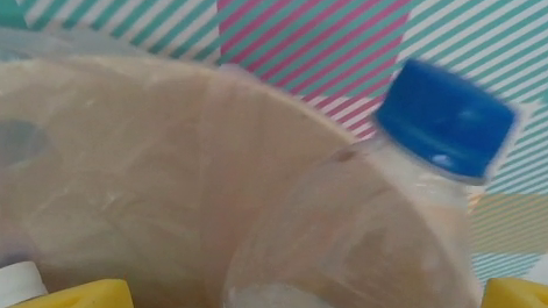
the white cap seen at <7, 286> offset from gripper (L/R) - Left 14.6 centimeters.
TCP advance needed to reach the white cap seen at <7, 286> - 9.8 centimeters.
